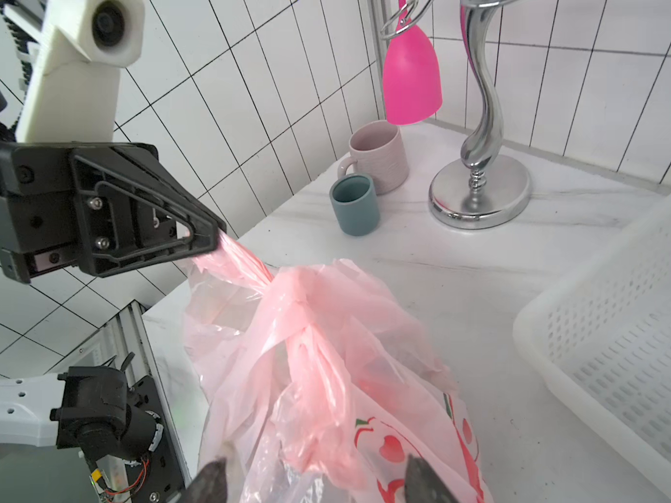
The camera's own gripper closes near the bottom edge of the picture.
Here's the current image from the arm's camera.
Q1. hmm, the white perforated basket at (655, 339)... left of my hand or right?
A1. right

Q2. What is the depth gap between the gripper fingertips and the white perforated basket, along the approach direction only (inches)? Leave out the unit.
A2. 8.7

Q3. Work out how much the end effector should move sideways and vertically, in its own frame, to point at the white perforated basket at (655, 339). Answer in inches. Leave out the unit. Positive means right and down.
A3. 13.8, 4.0

